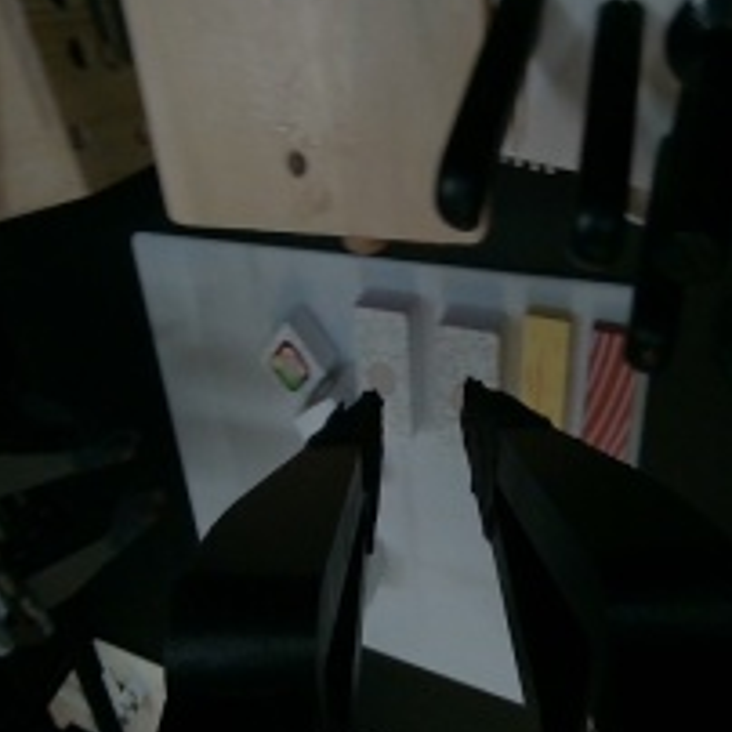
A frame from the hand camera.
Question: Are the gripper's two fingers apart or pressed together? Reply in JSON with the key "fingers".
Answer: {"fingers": "apart"}

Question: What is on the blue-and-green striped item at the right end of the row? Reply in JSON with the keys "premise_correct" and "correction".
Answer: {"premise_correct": false, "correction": "The striped item at the right end of the row is red and pale, not blue and green."}

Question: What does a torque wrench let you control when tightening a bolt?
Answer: How much turning force is applied

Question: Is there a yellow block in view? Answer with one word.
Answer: Yes

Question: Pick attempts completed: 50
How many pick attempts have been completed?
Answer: 50 pick attempts have been completed.

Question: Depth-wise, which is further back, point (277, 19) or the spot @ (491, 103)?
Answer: point (277, 19)

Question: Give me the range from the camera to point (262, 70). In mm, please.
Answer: around 214 mm

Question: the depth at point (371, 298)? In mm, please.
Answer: around 344 mm

